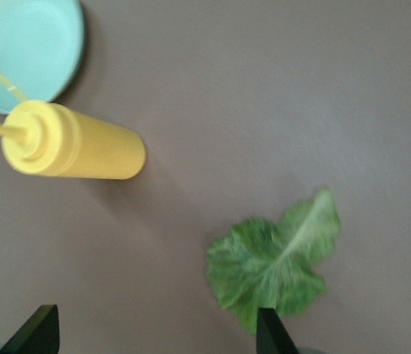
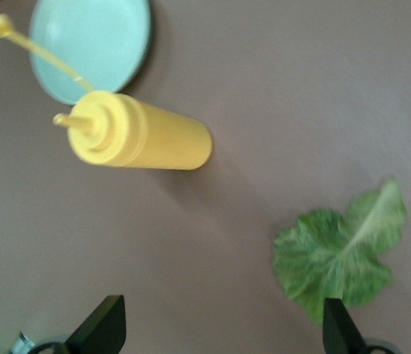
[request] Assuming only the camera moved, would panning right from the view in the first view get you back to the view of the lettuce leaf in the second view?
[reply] No.
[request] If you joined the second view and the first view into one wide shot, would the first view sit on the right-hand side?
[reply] Yes.
